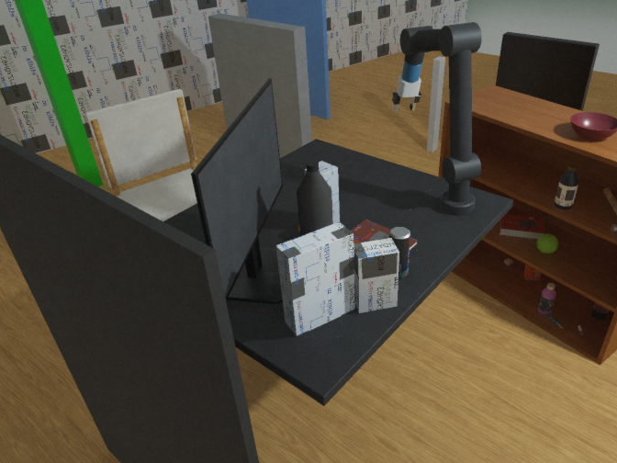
<question>please estimate depth for the monitor at pixel (242, 200)</question>
<answer>approx. 119 cm</answer>
<question>Where along the depth axis is pixel (325, 295), counting from the camera?</question>
<answer>approx. 118 cm</answer>
<question>Find the depth of the box at pixel (375, 275).</question>
<answer>approx. 119 cm</answer>
